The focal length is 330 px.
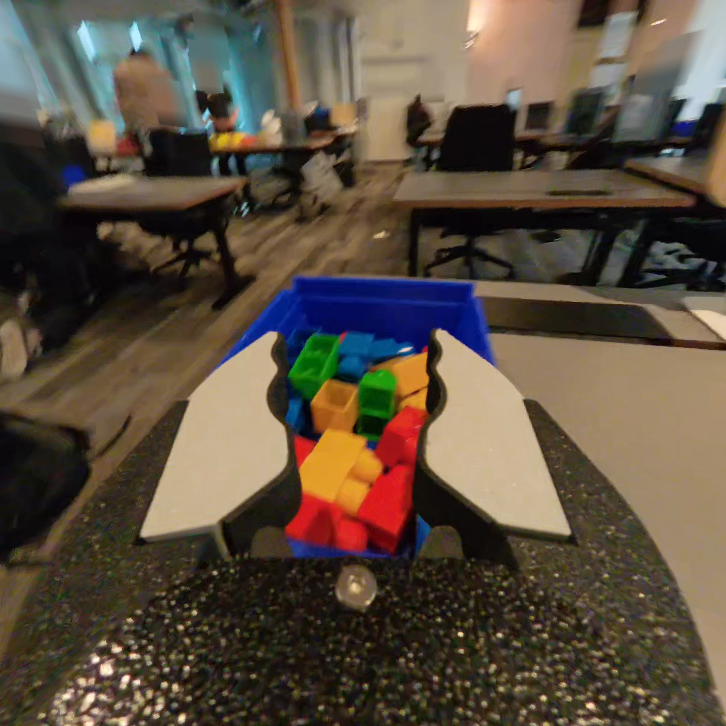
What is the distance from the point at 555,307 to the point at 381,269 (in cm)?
230.4

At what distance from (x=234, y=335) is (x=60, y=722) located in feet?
6.850

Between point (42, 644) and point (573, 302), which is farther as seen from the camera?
point (573, 302)

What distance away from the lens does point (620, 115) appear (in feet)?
5.877

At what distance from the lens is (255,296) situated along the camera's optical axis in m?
2.407

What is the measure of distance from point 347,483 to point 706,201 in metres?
2.108

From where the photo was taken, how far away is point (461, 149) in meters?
2.761

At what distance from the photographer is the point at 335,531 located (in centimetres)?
22.9

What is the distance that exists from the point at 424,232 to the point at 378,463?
11.513ft

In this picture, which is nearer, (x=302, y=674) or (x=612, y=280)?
(x=302, y=674)

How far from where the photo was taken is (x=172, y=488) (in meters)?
0.067

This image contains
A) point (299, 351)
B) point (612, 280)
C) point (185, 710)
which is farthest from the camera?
point (612, 280)

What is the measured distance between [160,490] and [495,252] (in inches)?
127.97

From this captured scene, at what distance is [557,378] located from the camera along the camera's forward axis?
390 millimetres

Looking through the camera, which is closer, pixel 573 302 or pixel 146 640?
pixel 146 640

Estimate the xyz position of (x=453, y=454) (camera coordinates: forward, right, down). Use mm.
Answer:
(77, 21, 21)

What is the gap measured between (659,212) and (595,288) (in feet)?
5.481

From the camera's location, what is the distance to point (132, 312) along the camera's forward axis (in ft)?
7.411

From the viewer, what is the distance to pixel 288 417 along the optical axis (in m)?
0.308

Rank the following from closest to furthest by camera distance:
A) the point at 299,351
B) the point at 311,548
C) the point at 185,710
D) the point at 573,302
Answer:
the point at 185,710
the point at 311,548
the point at 299,351
the point at 573,302

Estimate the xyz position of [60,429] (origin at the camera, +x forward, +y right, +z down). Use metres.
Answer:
(1.300, -1.206, 0.263)

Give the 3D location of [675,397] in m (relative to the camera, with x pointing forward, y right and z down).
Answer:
(0.360, 0.336, 0.036)

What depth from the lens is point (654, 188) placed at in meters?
1.500
